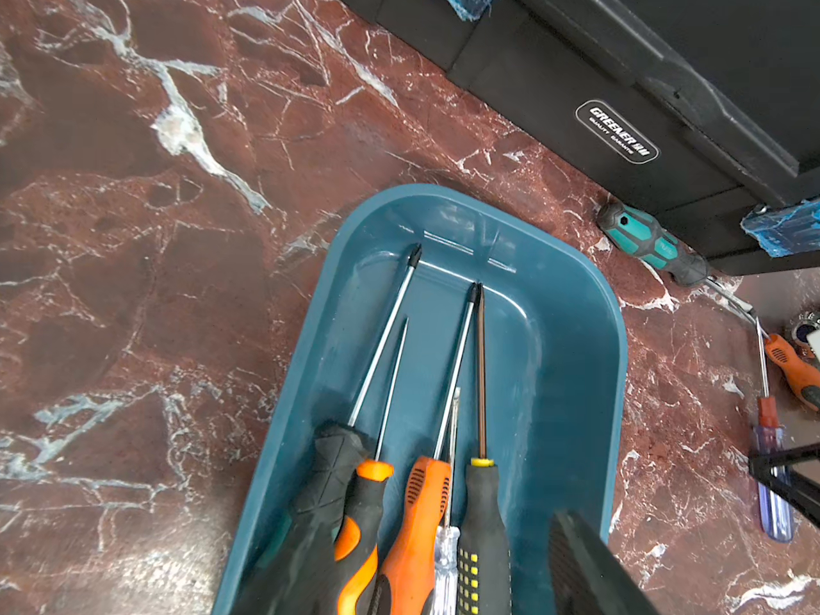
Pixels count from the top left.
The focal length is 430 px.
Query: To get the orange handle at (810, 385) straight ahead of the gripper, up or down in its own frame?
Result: In gripper coordinates, the vertical direction toward the orange handle at (810, 385) is down.
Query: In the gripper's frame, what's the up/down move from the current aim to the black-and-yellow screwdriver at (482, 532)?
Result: 12.6 cm down relative to the gripper axis.
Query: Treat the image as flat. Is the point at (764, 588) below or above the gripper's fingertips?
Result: In the image, the point at (764, 588) is below the gripper's fingertips.
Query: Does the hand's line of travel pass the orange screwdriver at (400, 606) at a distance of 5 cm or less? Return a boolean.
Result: False
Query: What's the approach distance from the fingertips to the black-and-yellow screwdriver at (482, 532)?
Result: The black-and-yellow screwdriver at (482, 532) is 8.8 cm ahead.
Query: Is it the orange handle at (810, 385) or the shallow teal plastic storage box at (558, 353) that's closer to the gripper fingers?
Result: The shallow teal plastic storage box is the closer one.
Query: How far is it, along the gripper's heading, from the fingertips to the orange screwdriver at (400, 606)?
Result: Roughly 5.4 cm.
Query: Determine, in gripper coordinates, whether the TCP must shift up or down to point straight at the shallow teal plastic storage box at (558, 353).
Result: In gripper coordinates, pointing straight at the shallow teal plastic storage box at (558, 353) requires the gripper to move down.
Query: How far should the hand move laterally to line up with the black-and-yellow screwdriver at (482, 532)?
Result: Approximately 2.3 cm right.
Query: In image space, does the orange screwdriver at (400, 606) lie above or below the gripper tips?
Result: In the 2D image, the orange screwdriver at (400, 606) is below the gripper tips.
